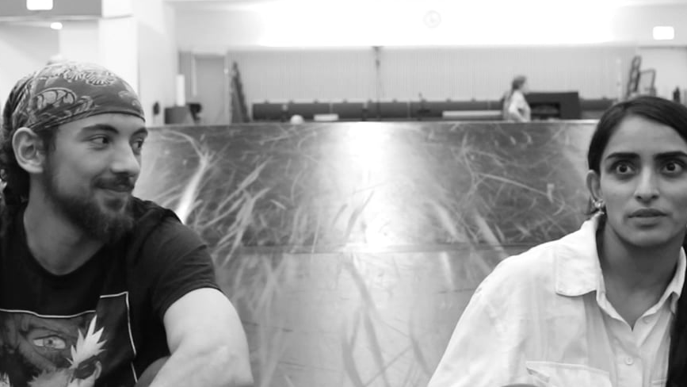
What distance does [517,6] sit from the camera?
14098 mm

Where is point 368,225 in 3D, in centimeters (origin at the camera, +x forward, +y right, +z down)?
(286, 7, 10)

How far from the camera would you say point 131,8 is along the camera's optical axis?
469 inches

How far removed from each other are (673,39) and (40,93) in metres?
14.4

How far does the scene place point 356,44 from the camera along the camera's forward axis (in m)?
14.1

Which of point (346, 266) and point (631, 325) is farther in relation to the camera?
point (346, 266)

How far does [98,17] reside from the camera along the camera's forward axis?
12027 mm

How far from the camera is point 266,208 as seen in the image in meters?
3.01

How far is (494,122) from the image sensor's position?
3894 mm

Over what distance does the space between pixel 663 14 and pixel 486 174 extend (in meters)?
12.4

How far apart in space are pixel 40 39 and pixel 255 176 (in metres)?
10.2

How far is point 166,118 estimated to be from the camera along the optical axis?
1277 centimetres

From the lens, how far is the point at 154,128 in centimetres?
387

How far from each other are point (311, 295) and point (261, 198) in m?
0.79

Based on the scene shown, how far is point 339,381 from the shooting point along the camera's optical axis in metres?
1.97

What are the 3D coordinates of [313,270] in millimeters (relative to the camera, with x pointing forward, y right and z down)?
(2545, -81, 203)

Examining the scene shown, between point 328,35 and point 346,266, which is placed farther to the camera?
point 328,35

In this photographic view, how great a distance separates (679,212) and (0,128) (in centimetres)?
108

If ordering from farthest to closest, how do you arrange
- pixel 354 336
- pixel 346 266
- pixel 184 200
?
pixel 184 200 > pixel 346 266 > pixel 354 336

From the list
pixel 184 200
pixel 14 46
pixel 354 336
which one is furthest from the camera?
pixel 14 46

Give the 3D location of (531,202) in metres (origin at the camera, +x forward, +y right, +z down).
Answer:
(3.03, 0.59, 0.03)

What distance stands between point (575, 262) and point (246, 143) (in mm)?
2465

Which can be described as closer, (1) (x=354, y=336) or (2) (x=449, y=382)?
(2) (x=449, y=382)
